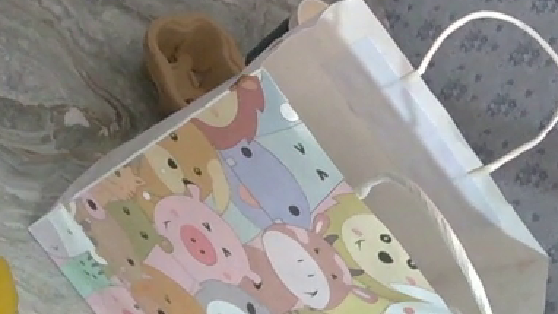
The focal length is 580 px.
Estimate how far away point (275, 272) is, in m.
0.297
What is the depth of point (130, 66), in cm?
54.5
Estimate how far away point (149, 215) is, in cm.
33.1
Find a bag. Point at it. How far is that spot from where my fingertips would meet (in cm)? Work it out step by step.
Where the fingertips would meet: at (298, 288), depth ≈ 9.3 cm
Bag: at (301, 250), depth ≈ 28.2 cm
Forward = object depth − fingertip depth = 28.2 − 9.3 = 18.9 cm
Right of the fingertips ≈ 0.4 cm
Down from the fingertips ≈ 5.3 cm
Straight-line distance = √(forward² + right² + down²) = √(18.9² + 0.4² + 5.3²) = 19.6 cm
